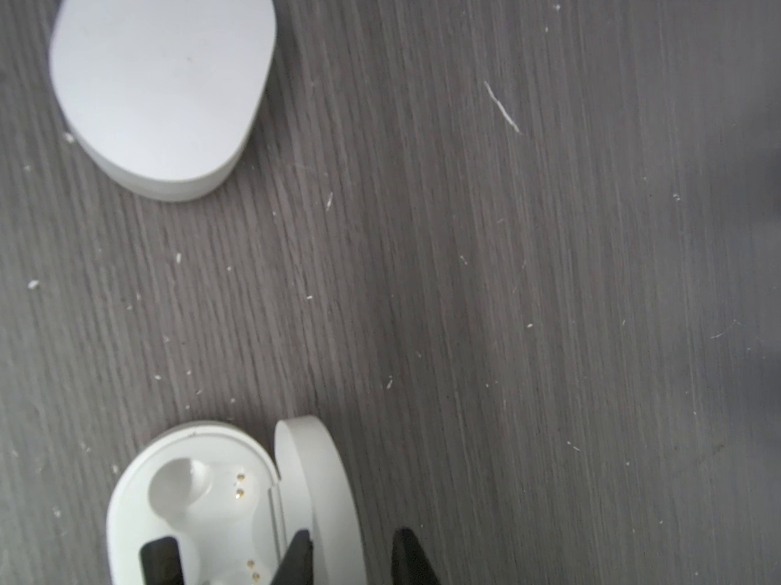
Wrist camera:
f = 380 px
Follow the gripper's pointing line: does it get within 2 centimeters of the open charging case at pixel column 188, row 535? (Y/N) N
